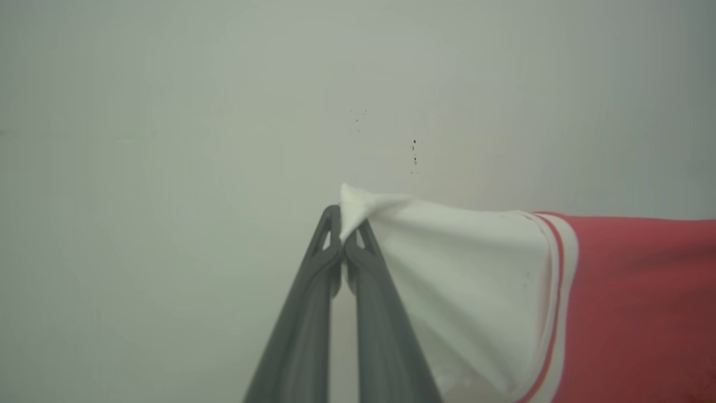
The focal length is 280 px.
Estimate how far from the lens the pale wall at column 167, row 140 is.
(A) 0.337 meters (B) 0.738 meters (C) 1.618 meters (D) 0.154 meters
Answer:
A
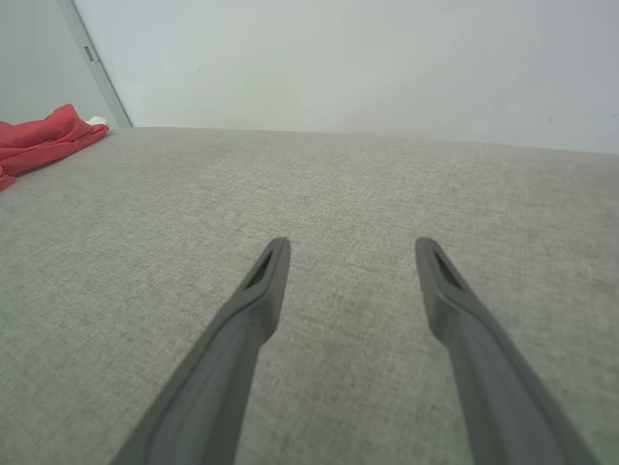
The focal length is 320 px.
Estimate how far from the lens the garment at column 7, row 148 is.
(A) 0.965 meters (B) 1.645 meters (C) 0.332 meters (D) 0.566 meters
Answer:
C
